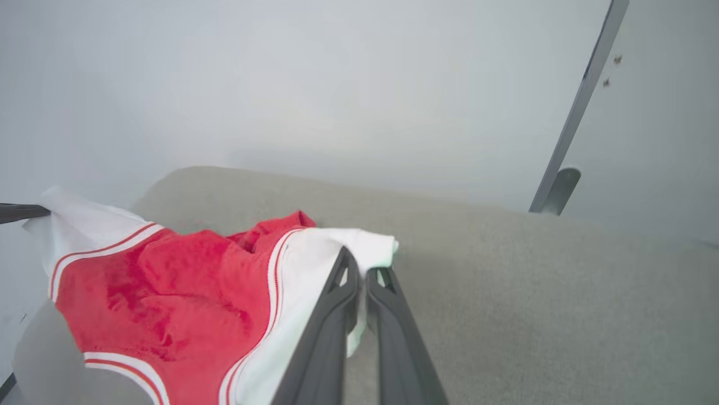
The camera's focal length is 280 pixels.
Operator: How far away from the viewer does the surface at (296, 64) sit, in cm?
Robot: approx. 54.5 cm
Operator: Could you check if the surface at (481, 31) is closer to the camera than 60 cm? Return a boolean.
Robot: true
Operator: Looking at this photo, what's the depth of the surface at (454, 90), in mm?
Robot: approx. 469 mm
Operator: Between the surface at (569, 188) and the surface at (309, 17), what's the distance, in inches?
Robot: approx. 22.5 in
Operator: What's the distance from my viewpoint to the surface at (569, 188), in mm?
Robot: approx. 524 mm
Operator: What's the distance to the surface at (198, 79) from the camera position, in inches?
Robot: approx. 22.6 in
